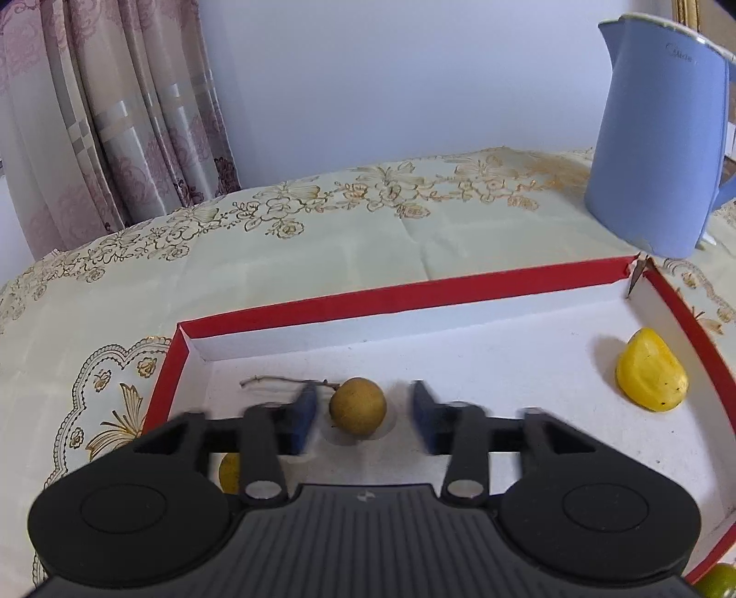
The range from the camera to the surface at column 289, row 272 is 268 mm.
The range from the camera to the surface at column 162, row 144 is 665 mm.
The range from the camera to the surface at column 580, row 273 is 194 mm.
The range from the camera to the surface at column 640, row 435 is 135 mm.
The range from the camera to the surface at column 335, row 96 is 848 mm.
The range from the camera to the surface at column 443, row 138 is 870 mm.
